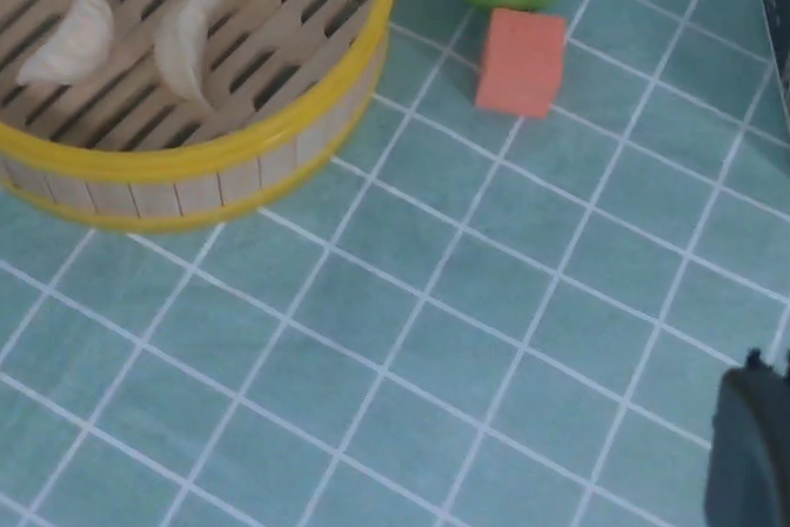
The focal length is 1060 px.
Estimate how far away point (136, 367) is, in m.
0.454
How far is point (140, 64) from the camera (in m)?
0.490
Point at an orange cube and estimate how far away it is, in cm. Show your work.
Pixel: (524, 35)
Edge pixels: (514, 113), (531, 13)
Size in the image = √((531 - 514)² + (113 - 13)²) = 101 px
Real size ≈ 4.7 cm
Distance from the camera = focal length · real size / size in the image = 1060 · 4.7 / 101 = 49.3 cm
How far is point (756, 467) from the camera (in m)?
0.088
